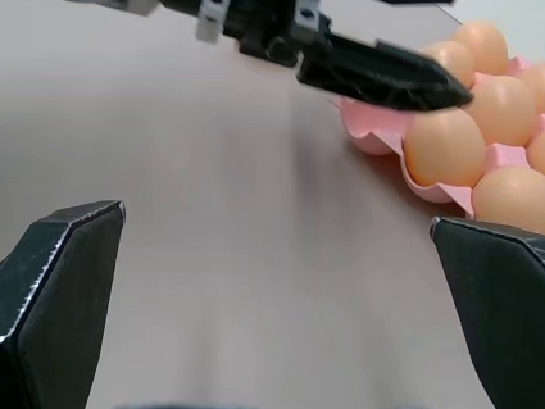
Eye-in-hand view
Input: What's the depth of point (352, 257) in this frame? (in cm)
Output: About 25.7 cm.
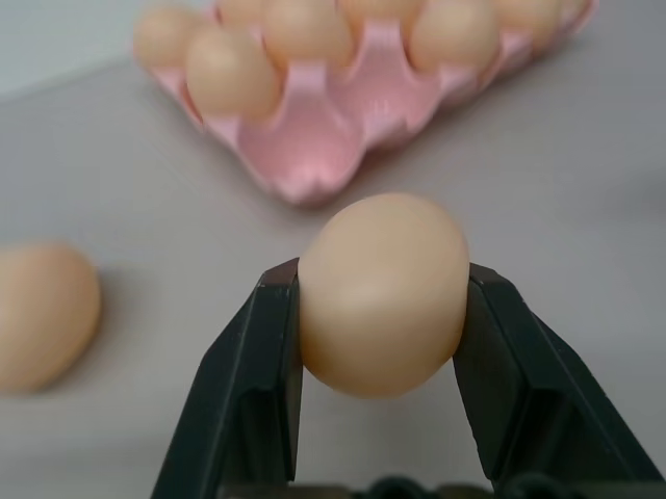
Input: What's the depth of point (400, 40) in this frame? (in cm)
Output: About 19.6 cm.
